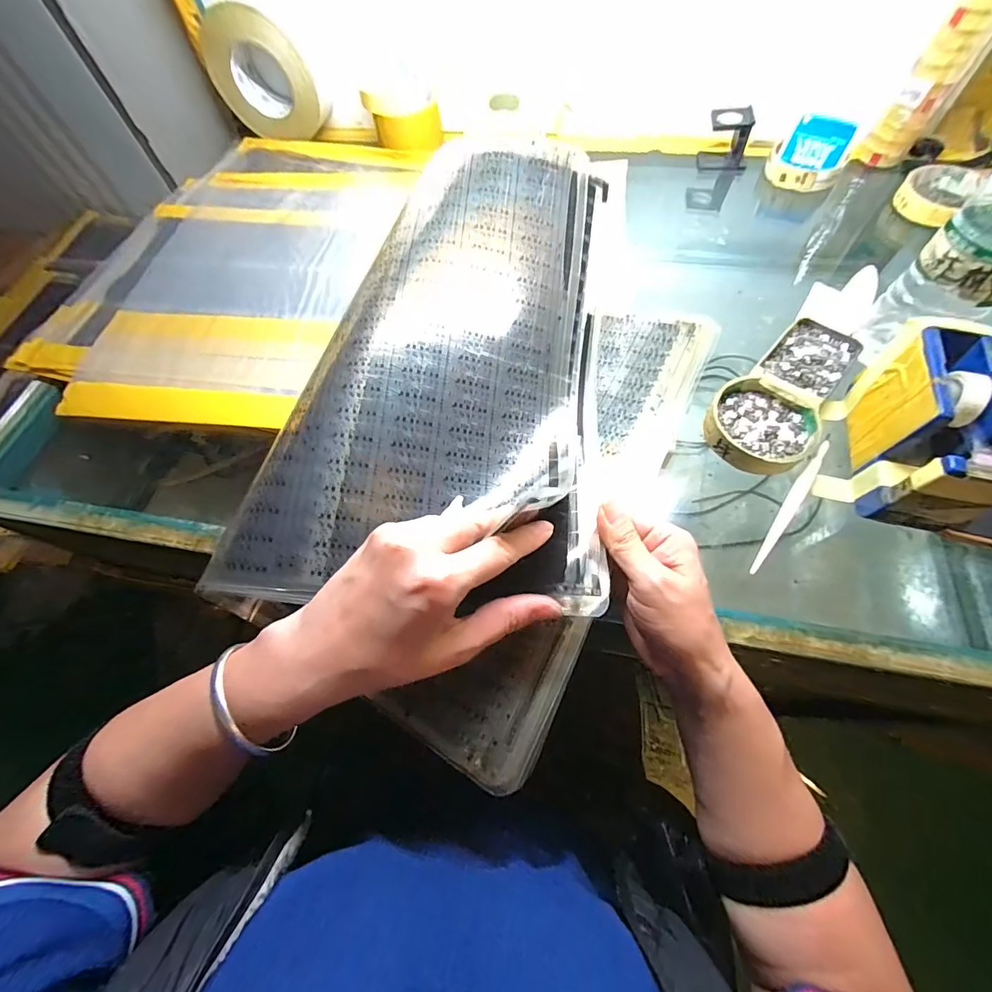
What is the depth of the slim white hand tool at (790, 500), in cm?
32.4
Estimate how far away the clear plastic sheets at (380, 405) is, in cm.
31.2
